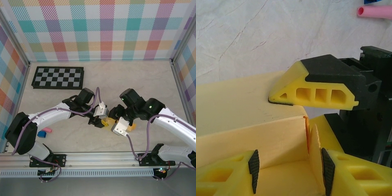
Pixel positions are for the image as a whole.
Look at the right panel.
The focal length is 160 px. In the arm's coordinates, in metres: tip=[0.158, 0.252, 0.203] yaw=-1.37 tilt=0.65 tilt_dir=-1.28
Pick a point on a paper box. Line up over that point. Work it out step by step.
Paper box: at (219, 118)
Spot straight below the gripper: (271, 141)
Gap right in the image ≈ -0.024 m
Gap up in the image ≈ 0.014 m
Image right, in the arm's axes = (cos(yaw), sin(yaw)) = (cos(-1.37), sin(-1.37)) = (0.199, -0.980)
Image up, in the arm's axes = (-sin(yaw), cos(yaw)) = (0.980, 0.199)
Move = gap right · image right + gap up · image up = -0.024 · (0.199, -0.980) + 0.014 · (0.980, 0.199) = (0.009, 0.026) m
Target = tip + move = (0.158, 0.252) + (0.009, 0.026) = (0.167, 0.278) m
Length of the move = √(0.009² + 0.026²) = 0.028 m
Lined up before moving (within 0.02 m)? 0.028 ≥ 0.02, so no
